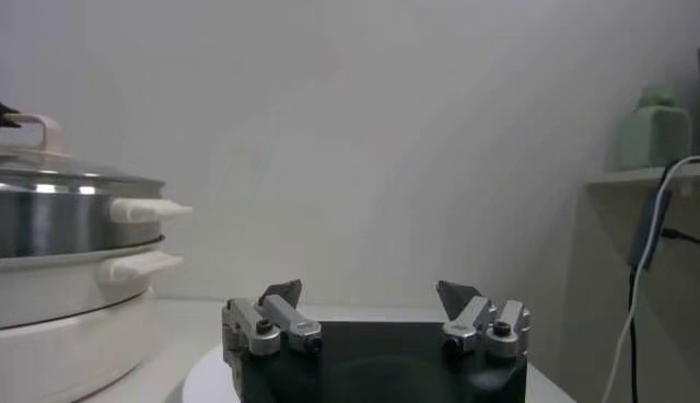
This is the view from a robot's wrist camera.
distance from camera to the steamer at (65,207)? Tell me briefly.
It's roughly 317 mm from the lens.
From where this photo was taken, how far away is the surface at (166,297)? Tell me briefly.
Depth: 702 mm.
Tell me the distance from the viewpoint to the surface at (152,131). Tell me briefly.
695 mm from the camera.
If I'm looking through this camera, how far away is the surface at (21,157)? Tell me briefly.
I'd say 326 mm.
